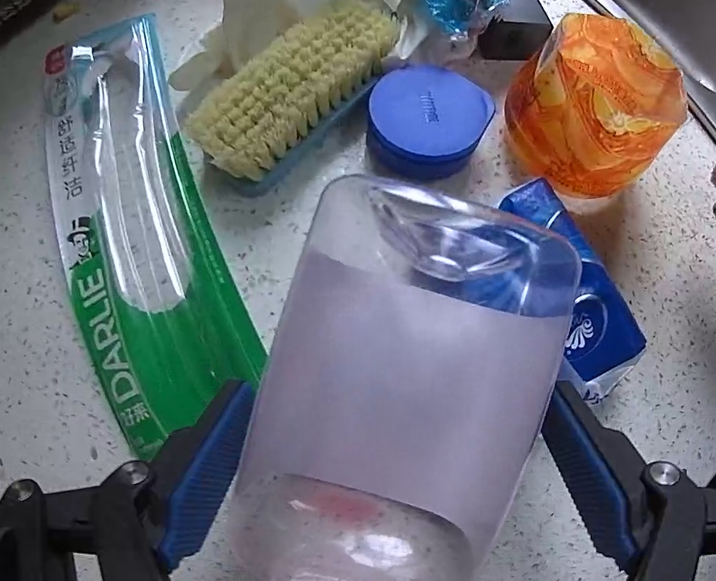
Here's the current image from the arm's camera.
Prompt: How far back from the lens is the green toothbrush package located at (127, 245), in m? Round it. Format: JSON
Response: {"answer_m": 0.15}

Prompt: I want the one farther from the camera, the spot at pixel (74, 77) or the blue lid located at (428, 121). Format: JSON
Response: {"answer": "spot at pixel (74, 77)"}

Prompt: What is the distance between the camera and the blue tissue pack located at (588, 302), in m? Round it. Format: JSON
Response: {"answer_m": 0.12}

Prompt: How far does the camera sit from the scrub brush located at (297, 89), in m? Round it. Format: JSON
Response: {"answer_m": 0.14}

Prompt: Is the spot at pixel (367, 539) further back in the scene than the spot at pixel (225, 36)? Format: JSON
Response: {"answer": false}

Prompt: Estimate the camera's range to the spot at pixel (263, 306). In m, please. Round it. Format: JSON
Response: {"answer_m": 0.14}

